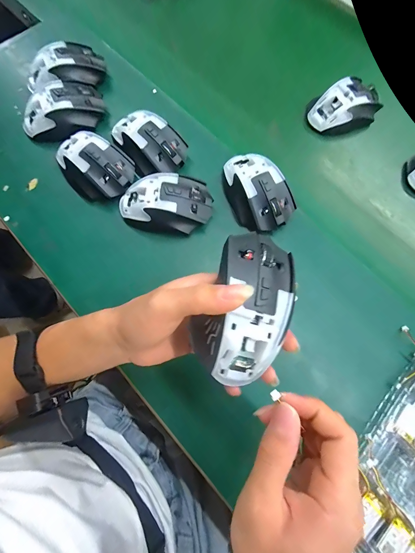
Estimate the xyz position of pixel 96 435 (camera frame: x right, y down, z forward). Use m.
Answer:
(-0.150, 0.214, 0.354)

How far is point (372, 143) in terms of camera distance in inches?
15.87

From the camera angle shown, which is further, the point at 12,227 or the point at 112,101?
the point at 112,101

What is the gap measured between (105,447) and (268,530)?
27.7 cm

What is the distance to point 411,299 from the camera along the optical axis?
326 mm

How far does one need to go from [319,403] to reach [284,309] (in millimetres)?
64

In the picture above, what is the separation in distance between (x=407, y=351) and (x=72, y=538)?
0.392m

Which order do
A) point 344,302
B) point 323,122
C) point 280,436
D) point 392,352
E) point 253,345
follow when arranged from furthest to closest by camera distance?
point 323,122 → point 344,302 → point 392,352 → point 253,345 → point 280,436

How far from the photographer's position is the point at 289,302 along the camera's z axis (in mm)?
194

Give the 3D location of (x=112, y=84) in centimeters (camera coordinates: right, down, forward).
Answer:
(-15.2, -30.6, 42.1)

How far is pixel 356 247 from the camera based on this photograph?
36.3 cm

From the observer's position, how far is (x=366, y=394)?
0.294 metres

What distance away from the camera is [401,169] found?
0.391m

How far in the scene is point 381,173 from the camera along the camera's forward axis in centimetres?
38.9

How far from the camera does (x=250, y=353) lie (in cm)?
19.2

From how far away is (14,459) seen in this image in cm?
28.9

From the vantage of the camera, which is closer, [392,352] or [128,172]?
[392,352]

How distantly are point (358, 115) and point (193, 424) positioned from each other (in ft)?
1.568

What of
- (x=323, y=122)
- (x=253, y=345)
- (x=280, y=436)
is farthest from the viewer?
(x=323, y=122)

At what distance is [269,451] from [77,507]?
236 mm

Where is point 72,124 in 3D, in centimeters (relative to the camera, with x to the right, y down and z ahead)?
(-19.1, -21.5, 37.3)

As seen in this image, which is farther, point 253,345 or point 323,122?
point 323,122

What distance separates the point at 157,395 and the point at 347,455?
0.702ft
